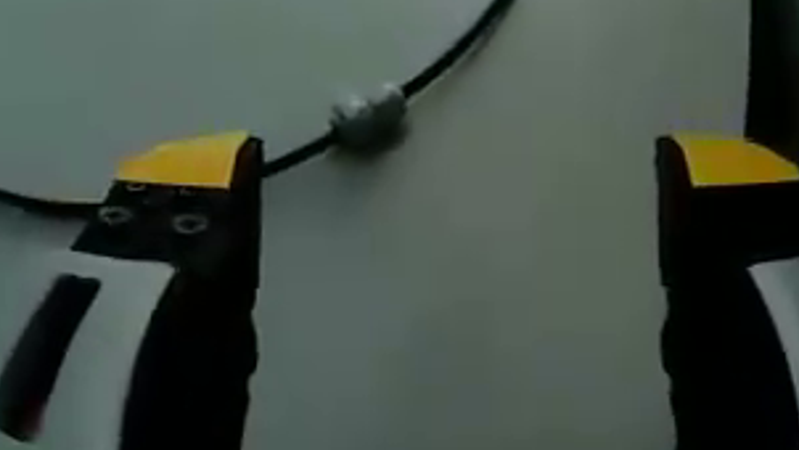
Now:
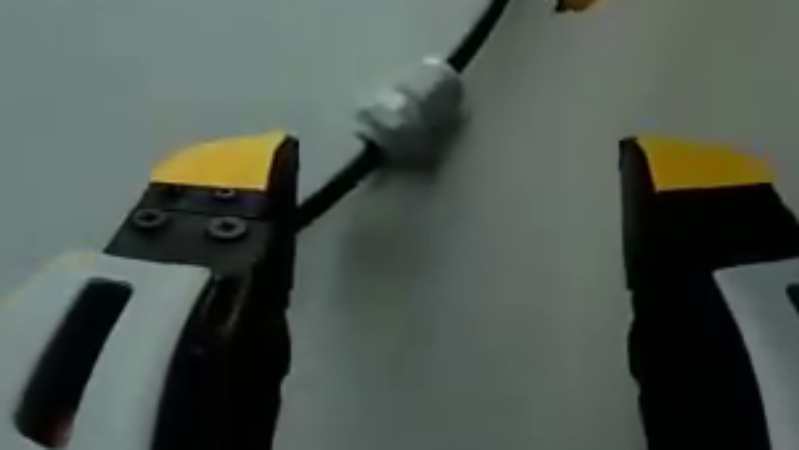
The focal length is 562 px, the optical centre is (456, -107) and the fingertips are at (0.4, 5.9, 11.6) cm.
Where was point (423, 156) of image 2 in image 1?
[369, 147]
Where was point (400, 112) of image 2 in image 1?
[359, 110]
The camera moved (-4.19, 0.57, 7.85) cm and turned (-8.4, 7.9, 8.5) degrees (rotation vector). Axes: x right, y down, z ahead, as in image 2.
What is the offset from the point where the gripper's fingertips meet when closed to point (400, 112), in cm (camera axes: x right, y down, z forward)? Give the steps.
Same point in image 1: (359, 110)
Lens distortion: small
Corrected for the turn = (359, 110) rotated by (8.4, -7.9, -8.5) degrees = (311, 42)
Disparity in x = 311 − 400 = -89 px
Pixels from centre = 311 − 456 = -145 px
Depth = (focal length × move right − pixels from centre × move ahead) ÷ disparity = (562 × (-4.19) − (-145) × 7.85) ÷ (-89) = (-2354.78 − (-1138.25)) ÷ (-89) = -1216.53 ÷ (-89) = 13.7 cm
Right of the camera ≈ -1.4 cm
Down from the camera ≈ 5.6 cm
Offset = (right, down, depth) − fingertips = (-1.4, 5.6, 13.7) − (0.4, 5.9, 11.6) = (-1.8, -0.3, 2.1) cm
Between the fingers? no
